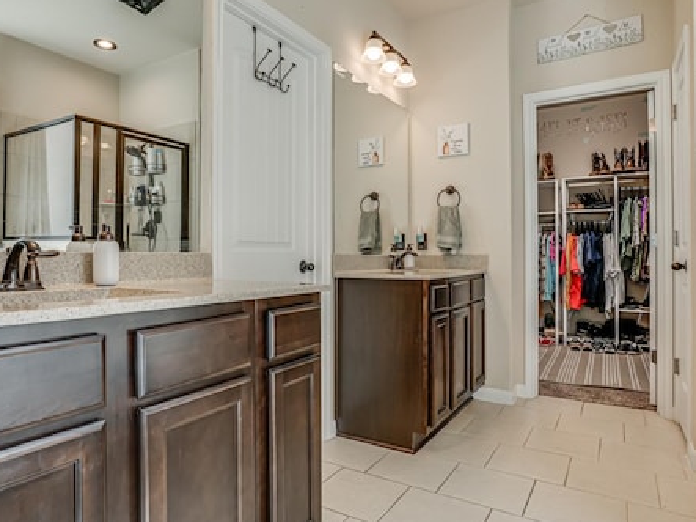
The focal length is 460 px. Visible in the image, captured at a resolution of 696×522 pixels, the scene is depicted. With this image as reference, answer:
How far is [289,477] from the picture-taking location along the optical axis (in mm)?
1376

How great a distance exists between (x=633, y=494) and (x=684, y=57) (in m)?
2.17

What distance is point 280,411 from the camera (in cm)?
133

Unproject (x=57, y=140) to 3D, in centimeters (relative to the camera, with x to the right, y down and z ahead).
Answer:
(-90, -37, 137)

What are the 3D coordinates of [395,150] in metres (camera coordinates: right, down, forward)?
(0.34, -0.82, 3.36)

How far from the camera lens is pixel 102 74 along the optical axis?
151 cm

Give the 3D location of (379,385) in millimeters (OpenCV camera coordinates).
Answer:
(164, 674, 2493)

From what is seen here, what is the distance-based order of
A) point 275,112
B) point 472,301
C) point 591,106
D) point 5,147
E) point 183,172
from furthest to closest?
point 591,106 → point 472,301 → point 275,112 → point 183,172 → point 5,147

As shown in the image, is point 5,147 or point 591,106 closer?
point 5,147

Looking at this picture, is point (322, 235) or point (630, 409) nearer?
point (322, 235)

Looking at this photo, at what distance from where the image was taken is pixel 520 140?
3308mm

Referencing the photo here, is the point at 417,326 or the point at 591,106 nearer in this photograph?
the point at 417,326

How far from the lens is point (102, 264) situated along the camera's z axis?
1377 mm

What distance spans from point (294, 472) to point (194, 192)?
3.61ft

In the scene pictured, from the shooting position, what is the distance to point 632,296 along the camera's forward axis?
17.0 ft

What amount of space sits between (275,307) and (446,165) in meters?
2.47

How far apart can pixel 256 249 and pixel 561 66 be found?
2606 mm

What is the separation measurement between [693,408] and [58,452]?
2.67 metres

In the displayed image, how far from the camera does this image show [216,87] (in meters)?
1.86

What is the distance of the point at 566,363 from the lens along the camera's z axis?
432cm

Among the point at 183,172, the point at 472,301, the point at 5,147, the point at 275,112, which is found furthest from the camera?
the point at 472,301

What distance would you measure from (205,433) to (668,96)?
3.32 meters

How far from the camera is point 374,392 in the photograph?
2.51m
